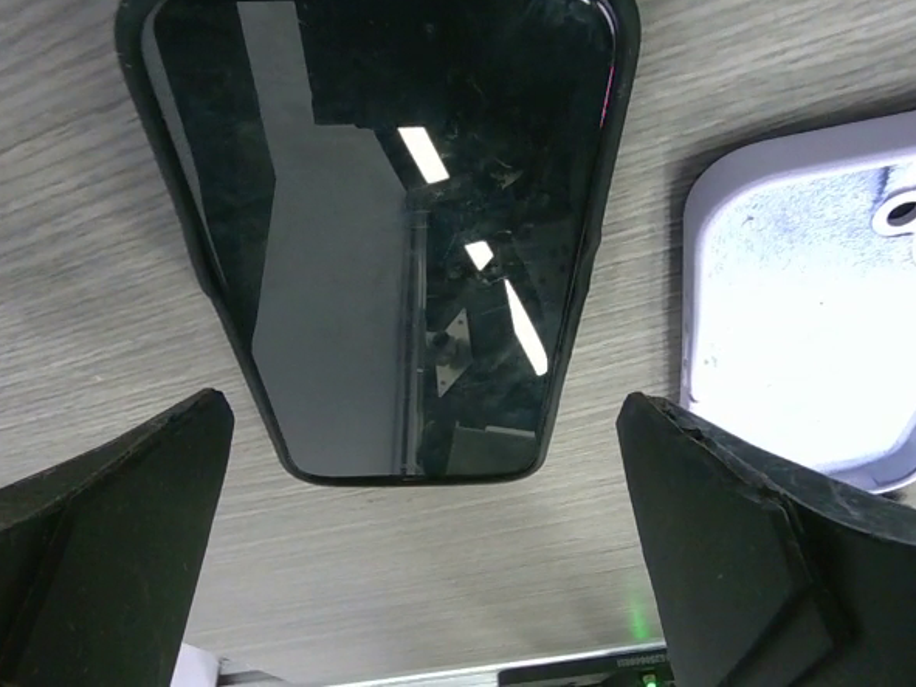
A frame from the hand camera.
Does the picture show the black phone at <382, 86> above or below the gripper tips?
above
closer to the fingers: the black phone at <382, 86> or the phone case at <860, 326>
the black phone
